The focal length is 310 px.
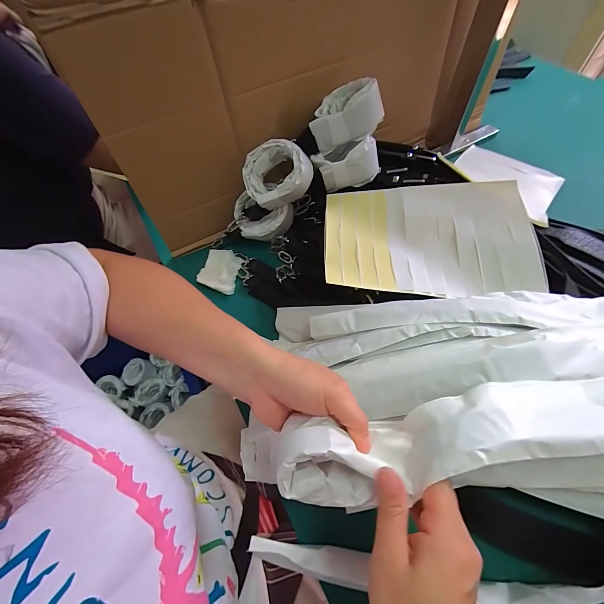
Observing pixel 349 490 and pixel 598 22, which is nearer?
pixel 349 490

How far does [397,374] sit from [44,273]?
12.46 inches

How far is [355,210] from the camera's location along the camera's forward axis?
0.48 meters

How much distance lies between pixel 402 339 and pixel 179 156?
0.41 m

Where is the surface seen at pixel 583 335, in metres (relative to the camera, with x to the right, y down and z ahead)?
(0.263, 0.031, 0.285)

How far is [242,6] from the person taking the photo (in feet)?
1.24

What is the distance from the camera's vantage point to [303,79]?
44.4 centimetres

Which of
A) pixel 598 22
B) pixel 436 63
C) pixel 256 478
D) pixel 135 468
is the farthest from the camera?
pixel 598 22

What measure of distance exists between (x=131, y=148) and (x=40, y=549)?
1.396 feet

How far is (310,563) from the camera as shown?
0.28 meters

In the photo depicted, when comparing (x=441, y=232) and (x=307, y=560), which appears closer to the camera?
(x=307, y=560)

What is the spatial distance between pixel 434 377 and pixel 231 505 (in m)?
0.29

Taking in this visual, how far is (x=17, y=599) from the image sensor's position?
0.450ft

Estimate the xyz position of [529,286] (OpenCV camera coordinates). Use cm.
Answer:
(28.5, -2.0, 38.3)

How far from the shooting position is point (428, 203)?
454 millimetres

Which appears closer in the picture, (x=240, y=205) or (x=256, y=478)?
(x=256, y=478)

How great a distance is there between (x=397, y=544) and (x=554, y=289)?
352 millimetres

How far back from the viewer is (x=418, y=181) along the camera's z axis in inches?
18.42

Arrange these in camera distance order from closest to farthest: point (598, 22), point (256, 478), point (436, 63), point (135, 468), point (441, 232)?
point (135, 468)
point (256, 478)
point (441, 232)
point (436, 63)
point (598, 22)

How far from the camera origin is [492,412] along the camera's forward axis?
22.8 centimetres

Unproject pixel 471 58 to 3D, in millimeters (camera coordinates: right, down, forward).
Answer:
(297, -426, 535)

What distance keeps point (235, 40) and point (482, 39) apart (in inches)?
15.81

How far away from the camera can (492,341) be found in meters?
0.29
